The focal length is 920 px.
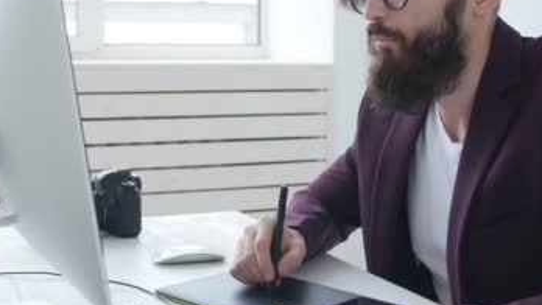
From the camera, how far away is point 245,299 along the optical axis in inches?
49.3

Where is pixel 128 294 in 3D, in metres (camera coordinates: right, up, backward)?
(-0.20, -0.20, -1.30)

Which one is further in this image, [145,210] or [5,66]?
[145,210]

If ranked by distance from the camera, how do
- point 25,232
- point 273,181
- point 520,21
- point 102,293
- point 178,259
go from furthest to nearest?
point 273,181 → point 520,21 → point 178,259 → point 25,232 → point 102,293

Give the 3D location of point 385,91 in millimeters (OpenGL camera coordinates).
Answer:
(185, 100, -1505)

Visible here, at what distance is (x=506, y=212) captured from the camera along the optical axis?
131 centimetres

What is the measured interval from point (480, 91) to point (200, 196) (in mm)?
1775

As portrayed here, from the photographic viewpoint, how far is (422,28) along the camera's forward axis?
1440 mm

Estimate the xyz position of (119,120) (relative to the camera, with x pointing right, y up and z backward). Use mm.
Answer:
(-483, 101, -2900)

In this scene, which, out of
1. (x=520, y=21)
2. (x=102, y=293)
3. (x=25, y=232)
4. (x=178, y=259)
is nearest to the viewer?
(x=102, y=293)

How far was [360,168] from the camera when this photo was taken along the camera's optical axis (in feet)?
5.37

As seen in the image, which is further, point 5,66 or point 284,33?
point 284,33

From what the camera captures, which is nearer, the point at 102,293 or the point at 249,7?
the point at 102,293

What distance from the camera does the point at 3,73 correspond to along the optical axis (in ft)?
3.42

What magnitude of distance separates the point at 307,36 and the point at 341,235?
1.77 metres

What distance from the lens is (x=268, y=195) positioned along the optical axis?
10.4 feet

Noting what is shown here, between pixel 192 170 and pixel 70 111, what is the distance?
2.17 meters

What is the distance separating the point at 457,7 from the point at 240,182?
5.73 feet

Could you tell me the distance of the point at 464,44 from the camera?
4.79 feet

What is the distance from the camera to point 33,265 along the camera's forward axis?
1.44 m

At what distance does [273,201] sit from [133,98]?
64 centimetres

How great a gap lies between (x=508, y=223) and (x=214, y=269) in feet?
1.49

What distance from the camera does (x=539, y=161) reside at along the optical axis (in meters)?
1.28
